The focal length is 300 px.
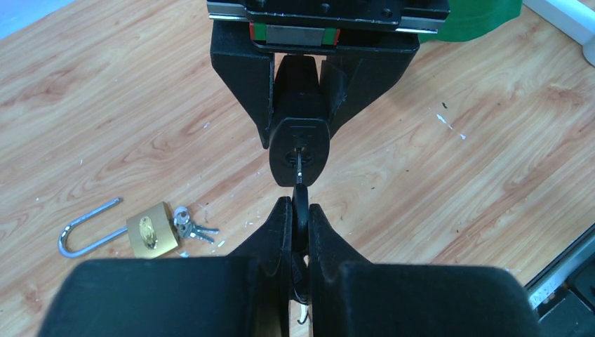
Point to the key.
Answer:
(300, 191)

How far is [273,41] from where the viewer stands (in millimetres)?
101

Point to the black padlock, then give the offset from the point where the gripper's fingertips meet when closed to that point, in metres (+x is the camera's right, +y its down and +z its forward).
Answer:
(299, 144), offset (-0.001, -0.031, -0.005)

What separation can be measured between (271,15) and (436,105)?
1.067 ft

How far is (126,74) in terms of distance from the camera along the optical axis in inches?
16.83

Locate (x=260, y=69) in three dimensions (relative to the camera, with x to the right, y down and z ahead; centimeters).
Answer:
(-1.6, -3.8, 11.2)

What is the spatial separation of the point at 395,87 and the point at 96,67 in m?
0.424

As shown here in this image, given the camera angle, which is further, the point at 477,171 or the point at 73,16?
the point at 73,16

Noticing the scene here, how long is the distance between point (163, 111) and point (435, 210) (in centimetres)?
35.4

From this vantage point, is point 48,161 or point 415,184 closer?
point 415,184

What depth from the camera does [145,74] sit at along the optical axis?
16.70 inches

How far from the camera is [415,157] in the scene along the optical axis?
343 millimetres

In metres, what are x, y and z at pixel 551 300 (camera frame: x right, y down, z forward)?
(0.232, 0.120, 0.280)

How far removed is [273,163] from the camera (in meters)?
0.155

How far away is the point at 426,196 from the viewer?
0.326 m

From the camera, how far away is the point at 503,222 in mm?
309

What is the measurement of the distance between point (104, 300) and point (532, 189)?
39.0 cm

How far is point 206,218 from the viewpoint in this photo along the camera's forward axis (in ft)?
1.109

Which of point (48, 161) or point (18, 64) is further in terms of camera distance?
point (18, 64)
